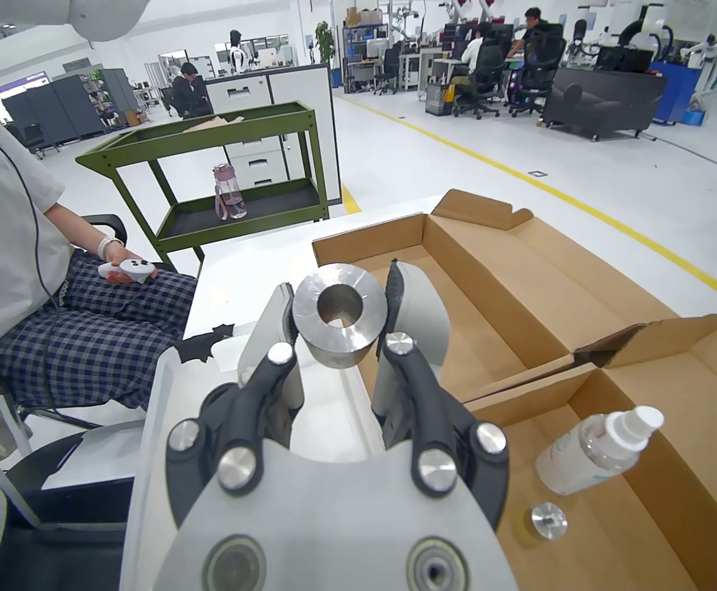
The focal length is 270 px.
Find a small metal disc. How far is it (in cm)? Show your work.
Pixel: (549, 521)
Edge pixels: (540, 503), (556, 538)
Span in the image = √((556 − 540)² + (538 − 503)²) = 38 px
True span ≈ 2.4 cm
Distance = focal length × true span / span in the image = 270 × 2.4 / 38 = 17.1 cm
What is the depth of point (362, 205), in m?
1.988
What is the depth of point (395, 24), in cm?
484.8
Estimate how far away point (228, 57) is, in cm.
495.0
